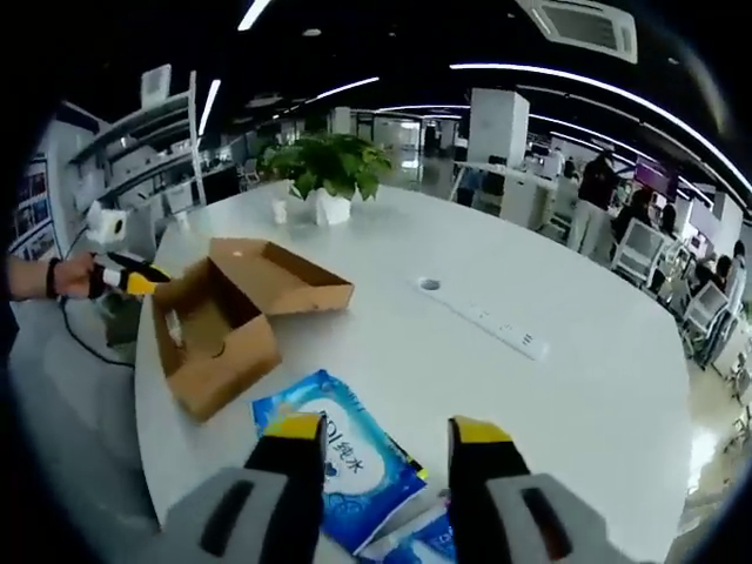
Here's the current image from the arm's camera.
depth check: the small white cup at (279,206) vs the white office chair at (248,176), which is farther The white office chair
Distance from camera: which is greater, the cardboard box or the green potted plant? The green potted plant
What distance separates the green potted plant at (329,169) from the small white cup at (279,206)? ~25.7cm
